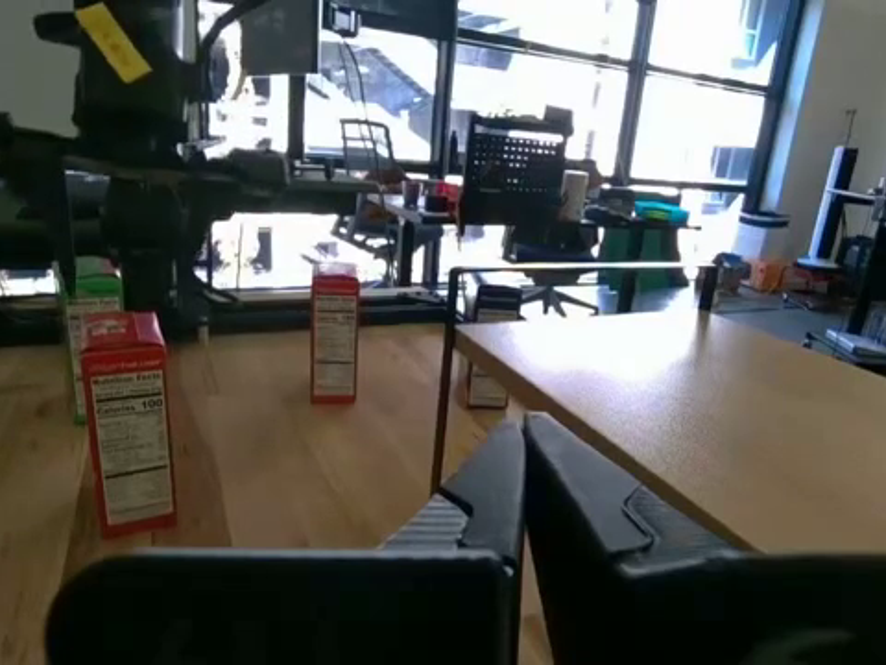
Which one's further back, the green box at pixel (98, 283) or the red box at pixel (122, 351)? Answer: I'd go with the green box.
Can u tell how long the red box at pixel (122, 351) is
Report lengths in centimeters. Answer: Probably 13.5 centimetres.
